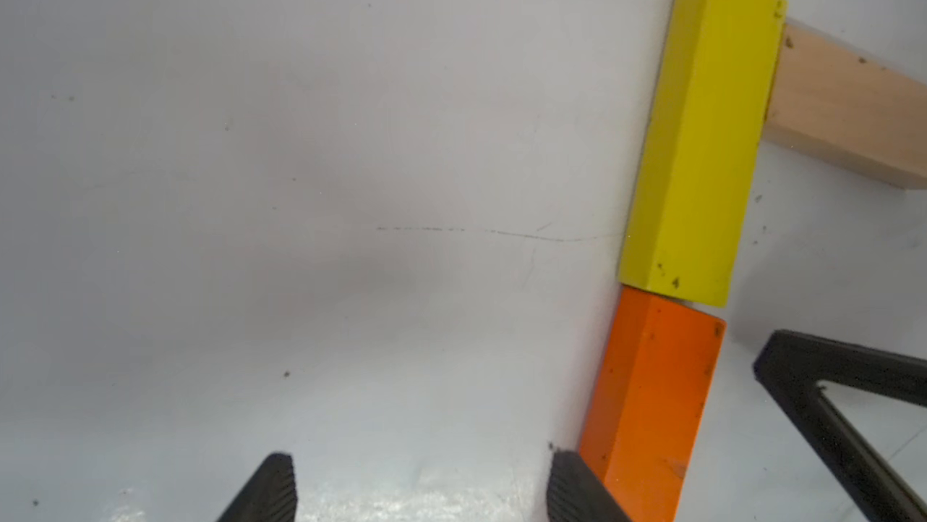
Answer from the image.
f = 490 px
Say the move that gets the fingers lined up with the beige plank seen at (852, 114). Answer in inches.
5.3 to the right; 1.7 up
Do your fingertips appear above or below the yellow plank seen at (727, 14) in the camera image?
below
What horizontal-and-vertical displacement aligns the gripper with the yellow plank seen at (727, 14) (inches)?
3.4 to the right; 2.8 up
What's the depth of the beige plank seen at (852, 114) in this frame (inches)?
6.1
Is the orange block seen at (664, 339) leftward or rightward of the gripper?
right
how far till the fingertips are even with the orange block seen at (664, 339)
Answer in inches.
1.8
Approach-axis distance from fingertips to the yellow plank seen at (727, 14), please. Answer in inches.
3.3
